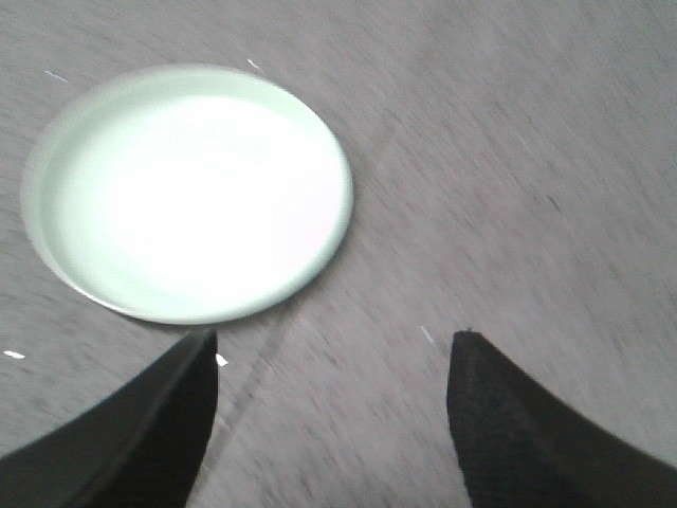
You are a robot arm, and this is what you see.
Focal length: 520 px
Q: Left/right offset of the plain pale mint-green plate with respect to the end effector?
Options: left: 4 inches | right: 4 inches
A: left: 4 inches
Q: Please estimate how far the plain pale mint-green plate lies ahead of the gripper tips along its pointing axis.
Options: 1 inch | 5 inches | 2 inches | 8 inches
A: 8 inches
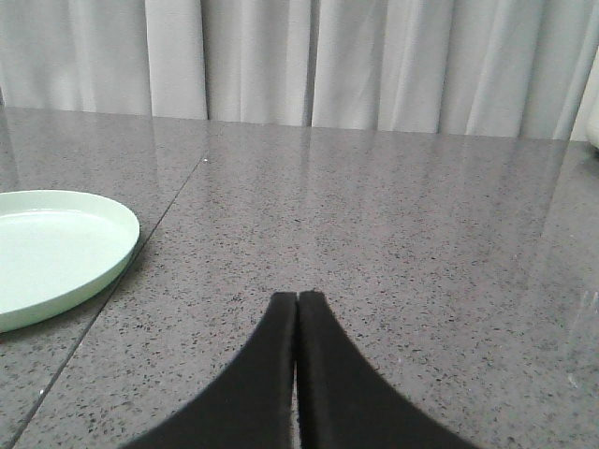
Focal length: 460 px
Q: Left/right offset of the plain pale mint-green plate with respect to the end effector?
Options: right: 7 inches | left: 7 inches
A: left: 7 inches
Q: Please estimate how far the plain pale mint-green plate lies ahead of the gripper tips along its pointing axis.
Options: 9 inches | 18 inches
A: 9 inches
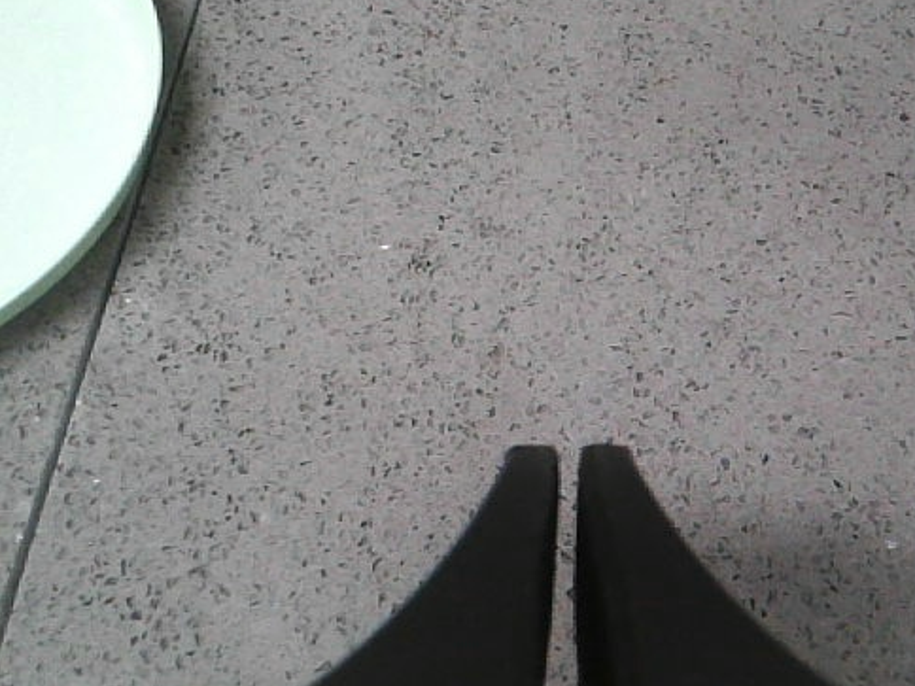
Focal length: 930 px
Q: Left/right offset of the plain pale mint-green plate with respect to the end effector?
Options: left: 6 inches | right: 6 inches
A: left: 6 inches
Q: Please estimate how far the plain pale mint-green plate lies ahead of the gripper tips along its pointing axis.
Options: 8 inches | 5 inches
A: 8 inches
